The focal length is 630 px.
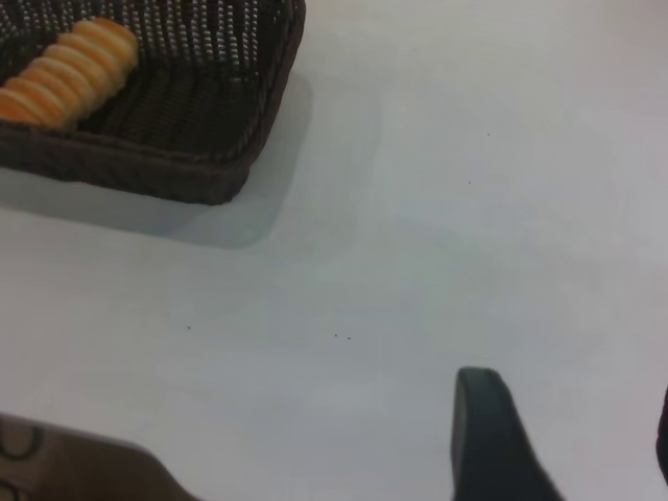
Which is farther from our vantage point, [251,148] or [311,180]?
[311,180]

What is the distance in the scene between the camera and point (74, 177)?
509 millimetres

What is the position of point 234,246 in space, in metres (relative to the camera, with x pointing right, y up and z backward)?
(-0.074, 0.007, -0.497)

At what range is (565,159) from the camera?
1.802ft

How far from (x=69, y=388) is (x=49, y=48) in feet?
0.881

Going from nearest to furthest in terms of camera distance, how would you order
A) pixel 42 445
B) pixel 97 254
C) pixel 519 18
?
pixel 42 445, pixel 97 254, pixel 519 18

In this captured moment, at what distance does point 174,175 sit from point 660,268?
373 millimetres

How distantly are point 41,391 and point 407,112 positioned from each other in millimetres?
373

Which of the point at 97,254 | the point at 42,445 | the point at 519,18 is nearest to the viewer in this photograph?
the point at 42,445

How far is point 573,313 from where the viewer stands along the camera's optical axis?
475 millimetres

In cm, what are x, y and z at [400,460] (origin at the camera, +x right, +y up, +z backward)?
(4.7, -13.4, -41.7)

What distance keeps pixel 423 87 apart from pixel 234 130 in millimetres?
181

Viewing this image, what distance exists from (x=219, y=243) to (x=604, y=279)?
0.298 meters

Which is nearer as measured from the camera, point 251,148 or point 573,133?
point 251,148

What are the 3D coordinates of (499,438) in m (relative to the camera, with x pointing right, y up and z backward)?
(0.026, -0.028, -0.098)

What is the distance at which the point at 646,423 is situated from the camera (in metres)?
0.434

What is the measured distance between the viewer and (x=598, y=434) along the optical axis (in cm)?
42.9

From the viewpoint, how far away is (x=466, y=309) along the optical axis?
18.67 inches

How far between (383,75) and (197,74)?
0.561ft

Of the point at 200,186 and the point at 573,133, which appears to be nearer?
the point at 200,186

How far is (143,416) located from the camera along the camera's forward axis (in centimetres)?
42.8

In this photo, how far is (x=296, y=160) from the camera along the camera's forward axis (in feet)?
1.781

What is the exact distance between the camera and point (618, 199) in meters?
0.528
